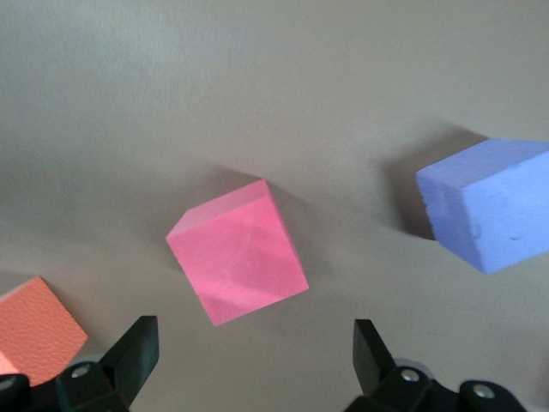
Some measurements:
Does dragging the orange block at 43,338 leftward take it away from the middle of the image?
Yes
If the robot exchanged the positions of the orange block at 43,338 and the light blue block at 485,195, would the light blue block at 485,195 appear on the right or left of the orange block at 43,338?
Left
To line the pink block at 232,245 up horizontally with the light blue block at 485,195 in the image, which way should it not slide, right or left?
Left
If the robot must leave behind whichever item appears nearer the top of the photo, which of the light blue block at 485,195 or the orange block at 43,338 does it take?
The orange block
